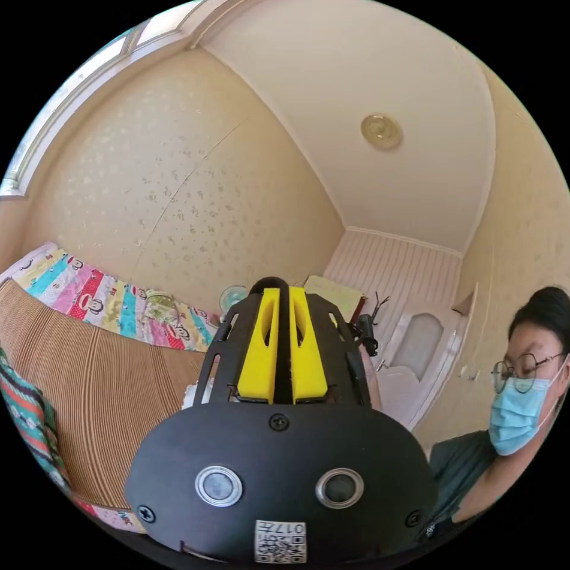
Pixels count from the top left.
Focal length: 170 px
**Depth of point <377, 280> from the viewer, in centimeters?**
266.4 cm

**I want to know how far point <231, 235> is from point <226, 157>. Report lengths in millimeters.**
902 mm

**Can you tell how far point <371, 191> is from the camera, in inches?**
88.4 in

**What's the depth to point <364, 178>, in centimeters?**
209.7 cm

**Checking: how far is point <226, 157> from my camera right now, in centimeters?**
148.7 cm

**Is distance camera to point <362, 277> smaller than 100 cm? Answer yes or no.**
no

